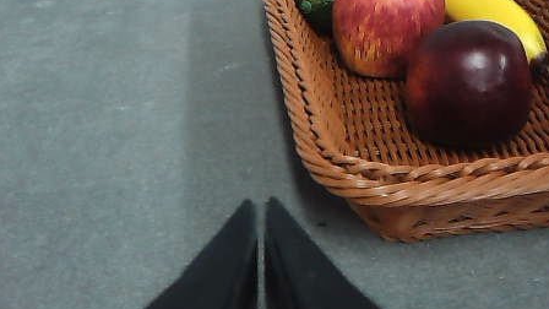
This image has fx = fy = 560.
Planning a pinch grasp on the plum at (469, 82): how wide is it?
=> About 2.4 inches
What's farther from the viewpoint: the red-orange apple at (387, 16) or the wicker basket at (351, 161)?
=> The red-orange apple
Straight-line distance, the plum at (469, 82) to the wicker basket at (351, 161)?
=> About 3.3 inches
